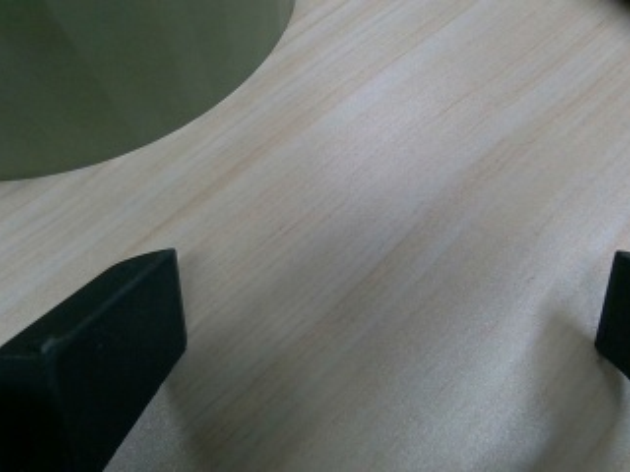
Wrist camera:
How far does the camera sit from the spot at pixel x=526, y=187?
11.1 centimeters
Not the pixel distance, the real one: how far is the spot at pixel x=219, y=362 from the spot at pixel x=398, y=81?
9.6 centimeters
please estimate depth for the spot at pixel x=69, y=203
12.0 centimeters
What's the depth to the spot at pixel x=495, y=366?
9.2 centimeters
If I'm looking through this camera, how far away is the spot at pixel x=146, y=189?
12.1 centimeters
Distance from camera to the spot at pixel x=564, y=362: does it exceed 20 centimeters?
nope
